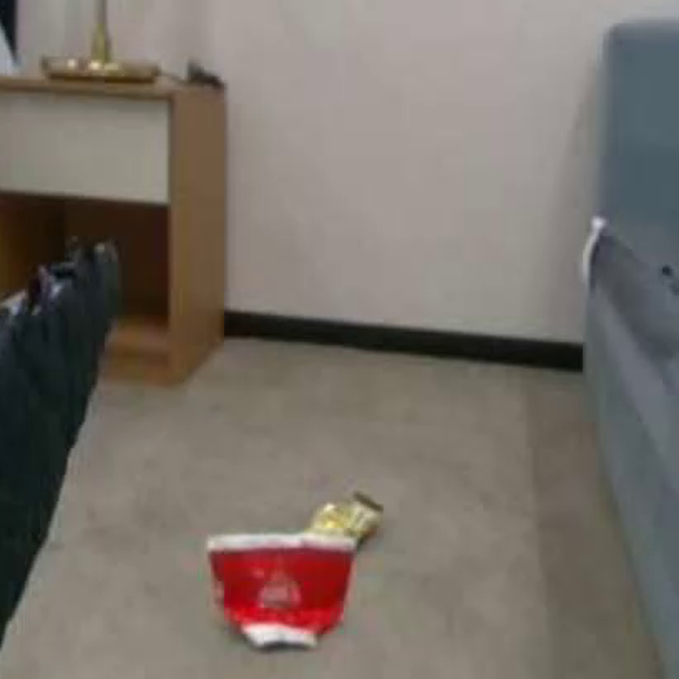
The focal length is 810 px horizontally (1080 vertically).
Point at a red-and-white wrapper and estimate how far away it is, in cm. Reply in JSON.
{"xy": [281, 585], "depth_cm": 93.1}
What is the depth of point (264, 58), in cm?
182.9
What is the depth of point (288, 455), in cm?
135.2
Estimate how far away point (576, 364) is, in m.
1.819
